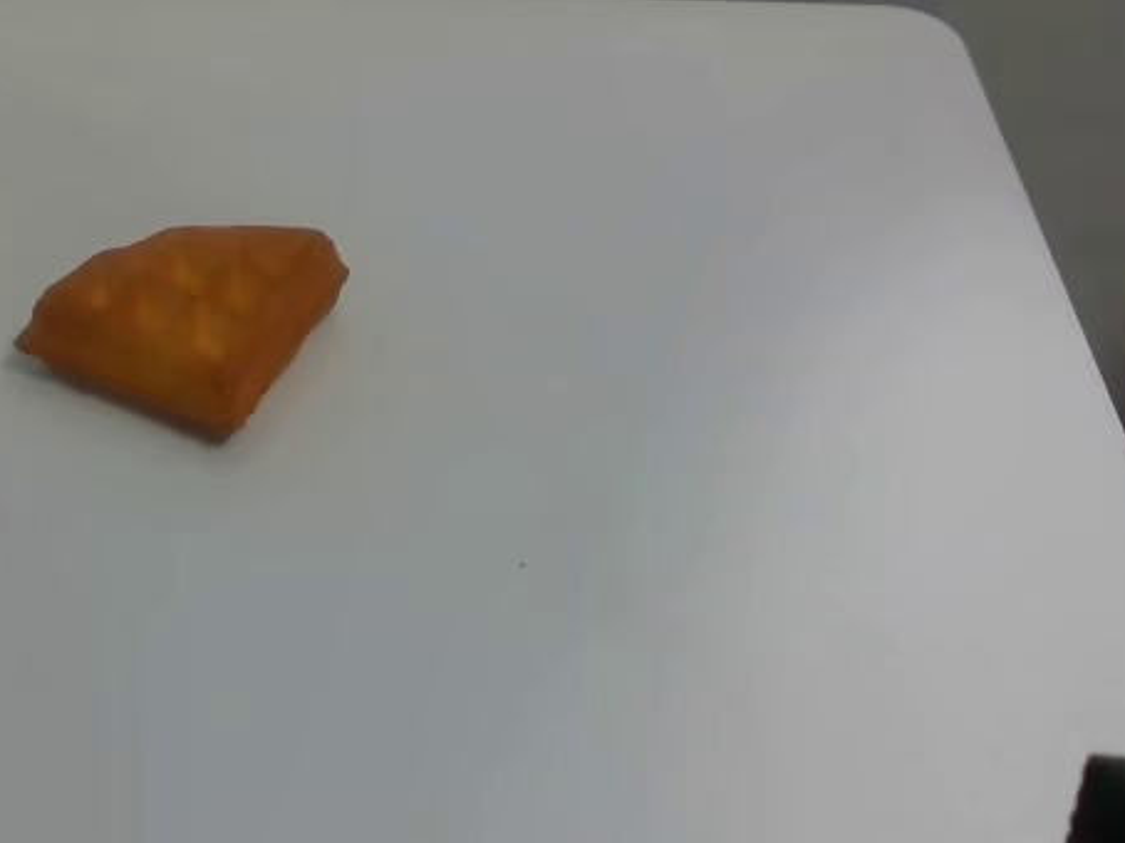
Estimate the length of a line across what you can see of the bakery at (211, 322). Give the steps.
True size: about 7.2 cm
Opposite edges: (114, 249), (280, 374)
Apparent size = sqrt((280 - 114)^2 + (374 - 249)^2) = 208 px
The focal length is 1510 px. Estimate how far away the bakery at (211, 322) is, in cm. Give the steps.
Distance = focal length * true size / apparent size = 1510 * 7.2 / 208 = 52.3 cm
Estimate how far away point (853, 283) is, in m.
0.572
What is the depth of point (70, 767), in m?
0.420
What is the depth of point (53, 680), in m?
0.439
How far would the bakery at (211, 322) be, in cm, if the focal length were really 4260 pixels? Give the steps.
Distance = focal length * true size / apparent size = 4260 * 7.2 / 208 = 147.5 cm
